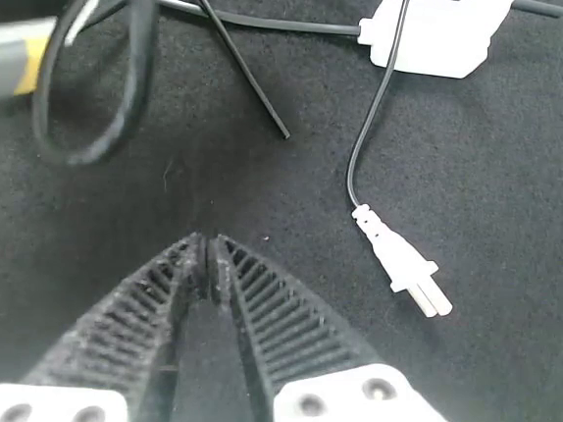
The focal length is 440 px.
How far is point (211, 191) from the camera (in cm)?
19.4
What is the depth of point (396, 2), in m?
0.200
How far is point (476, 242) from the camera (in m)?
0.200
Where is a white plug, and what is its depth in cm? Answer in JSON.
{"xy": [409, 270], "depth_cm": 18.0}
